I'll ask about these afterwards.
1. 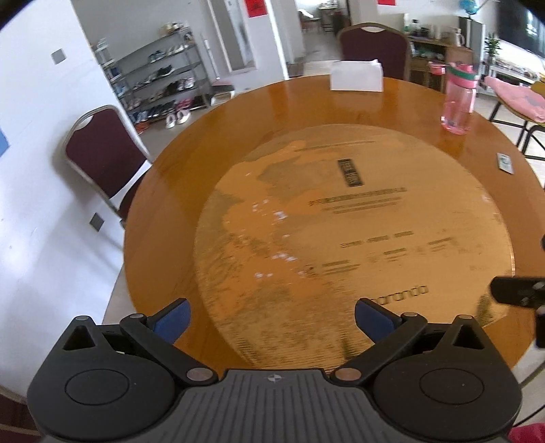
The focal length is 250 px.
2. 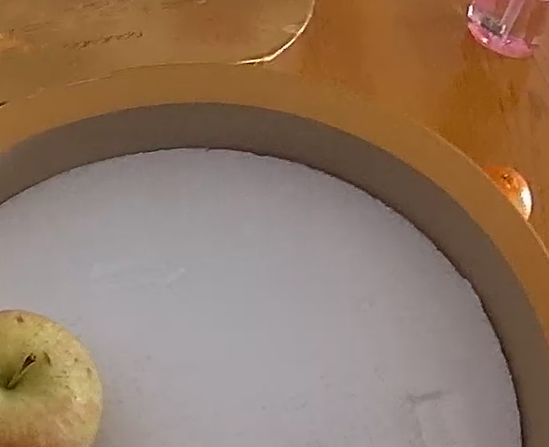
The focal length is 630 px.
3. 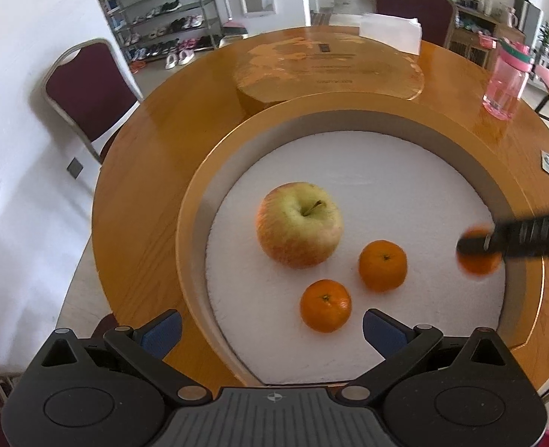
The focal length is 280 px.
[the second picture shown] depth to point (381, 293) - 0.330 m.
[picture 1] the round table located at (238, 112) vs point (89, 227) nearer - The round table located at (238, 112).
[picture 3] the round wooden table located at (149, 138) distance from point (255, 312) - 0.389 m.
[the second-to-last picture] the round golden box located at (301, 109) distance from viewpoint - 0.358 m.
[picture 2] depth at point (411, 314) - 0.324 m.
